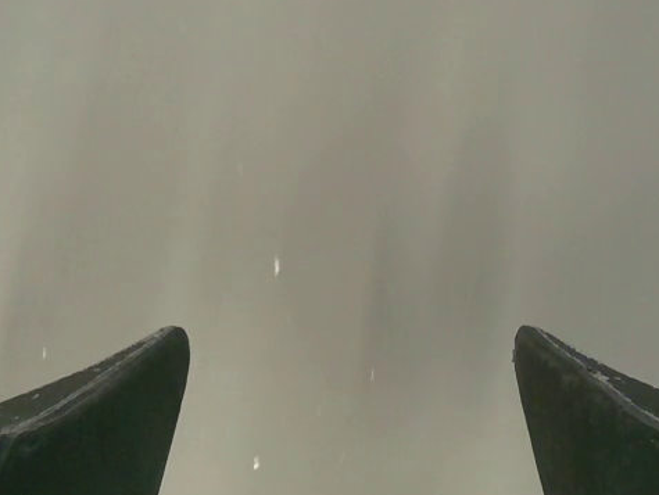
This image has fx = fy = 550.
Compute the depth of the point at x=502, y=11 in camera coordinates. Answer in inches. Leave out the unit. 11
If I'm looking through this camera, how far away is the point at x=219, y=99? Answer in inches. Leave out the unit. 13
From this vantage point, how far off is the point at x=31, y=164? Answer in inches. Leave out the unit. 14
